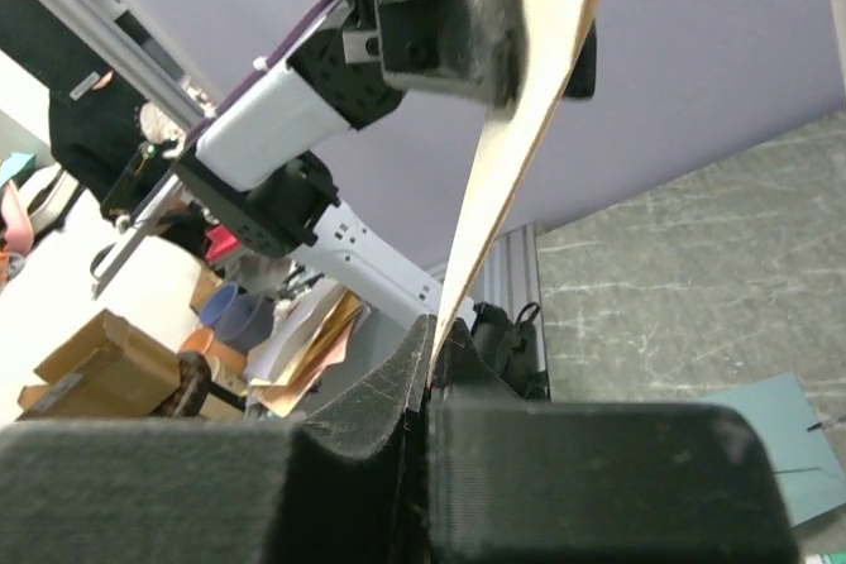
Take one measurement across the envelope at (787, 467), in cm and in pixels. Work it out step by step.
True size ~ 12.5 cm
Opposite edges: (746, 386), (812, 517)
Size in pixels = sqrt((812 - 746)**2 + (517 - 386)**2) = 147 px
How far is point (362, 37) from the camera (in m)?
0.267
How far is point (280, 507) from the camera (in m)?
0.032
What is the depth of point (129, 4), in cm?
69.7
